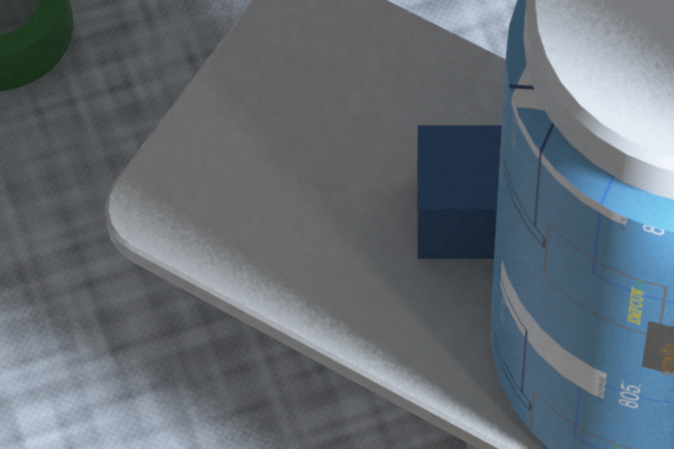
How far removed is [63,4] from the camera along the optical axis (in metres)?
0.930

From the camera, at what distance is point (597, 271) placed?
674 mm

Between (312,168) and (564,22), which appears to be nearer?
(564,22)

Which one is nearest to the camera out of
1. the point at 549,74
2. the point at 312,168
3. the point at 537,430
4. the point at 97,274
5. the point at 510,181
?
the point at 549,74

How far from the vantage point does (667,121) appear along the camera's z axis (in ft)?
2.092

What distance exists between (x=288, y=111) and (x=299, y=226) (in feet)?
0.116

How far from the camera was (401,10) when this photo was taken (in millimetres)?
835

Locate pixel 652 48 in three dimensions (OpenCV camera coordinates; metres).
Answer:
(0.066, -0.037, 0.647)

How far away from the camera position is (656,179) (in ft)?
2.096

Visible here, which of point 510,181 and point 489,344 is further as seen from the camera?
point 489,344

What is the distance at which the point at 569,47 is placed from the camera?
647 mm

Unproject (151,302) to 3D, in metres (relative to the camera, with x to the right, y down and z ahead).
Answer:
(-0.054, 0.023, 0.900)

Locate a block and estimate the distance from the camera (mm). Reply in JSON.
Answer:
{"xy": [457, 191], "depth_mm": 777}

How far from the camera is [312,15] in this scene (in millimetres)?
834

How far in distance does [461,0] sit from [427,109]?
0.139 m

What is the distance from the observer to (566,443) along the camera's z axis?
751mm

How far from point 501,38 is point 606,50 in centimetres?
29.8

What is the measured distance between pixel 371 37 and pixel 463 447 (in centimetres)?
12.4
